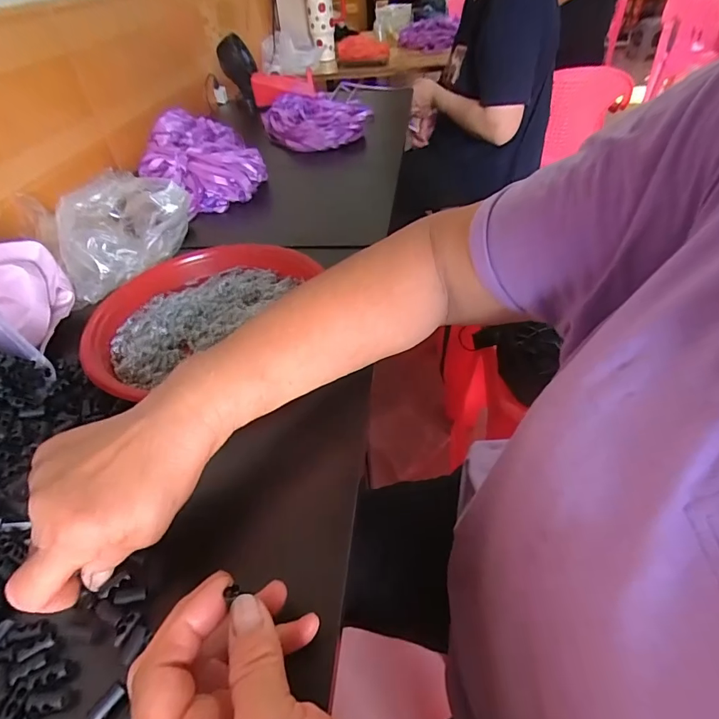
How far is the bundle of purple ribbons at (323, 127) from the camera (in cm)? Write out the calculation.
Edges: (261, 116), (372, 114)
Actual span ≈ 23.0 cm
Apparent span = √((372 - 261)² + (116 - 114)²) = 111 px
Focal length ≈ 440 px
Distance = focal length · actual span / apparent span = 440 · 23.0 / 111 = 91.2 cm
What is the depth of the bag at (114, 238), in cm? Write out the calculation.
Edges: (55, 218), (191, 218)
Actual span ≈ 15.6 cm
Apparent span = 191 - 55 = 136 px
Distance = focal length · actual span / apparent span = 440 · 15.6 / 136 = 50.5 cm
